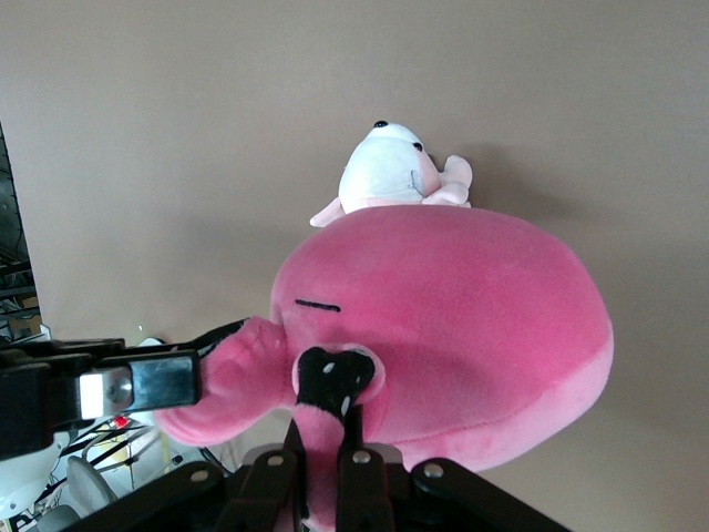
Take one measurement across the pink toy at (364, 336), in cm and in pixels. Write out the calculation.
Actual span ≈ 14.4 cm
Edge pixels: (282, 267), (508, 459)
Span in pixels = √((508 - 282)² + (459 - 267)²) = 297 px
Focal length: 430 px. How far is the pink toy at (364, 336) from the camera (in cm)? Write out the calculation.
Depth = focal length × actual span / span in pixels = 430 × 14.4 / 297 = 20.8 cm
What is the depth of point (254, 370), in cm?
19.2
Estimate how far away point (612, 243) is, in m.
0.458
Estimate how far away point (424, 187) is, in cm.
40.9
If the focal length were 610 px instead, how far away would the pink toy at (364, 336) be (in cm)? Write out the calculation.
Depth = focal length × actual span / span in pixels = 610 × 14.4 / 297 = 29.6 cm
